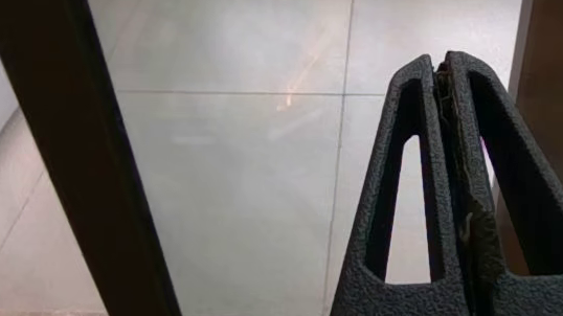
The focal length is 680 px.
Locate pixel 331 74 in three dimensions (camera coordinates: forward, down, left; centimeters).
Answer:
(66.1, -8.2, -4.5)

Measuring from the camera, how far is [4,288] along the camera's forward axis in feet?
4.278

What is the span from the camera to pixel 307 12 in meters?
0.612

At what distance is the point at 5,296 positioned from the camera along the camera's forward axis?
4.243 feet

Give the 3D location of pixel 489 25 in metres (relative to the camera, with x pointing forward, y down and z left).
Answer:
(0.607, -0.124, -0.190)

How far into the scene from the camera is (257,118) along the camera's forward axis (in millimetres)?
717

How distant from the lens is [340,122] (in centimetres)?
70.4

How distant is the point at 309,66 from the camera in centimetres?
65.5

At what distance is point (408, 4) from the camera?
0.599m

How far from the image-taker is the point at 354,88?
2.198ft

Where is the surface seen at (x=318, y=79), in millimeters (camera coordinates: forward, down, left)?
(665, -79, -33)

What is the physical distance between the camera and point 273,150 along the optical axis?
2.447ft
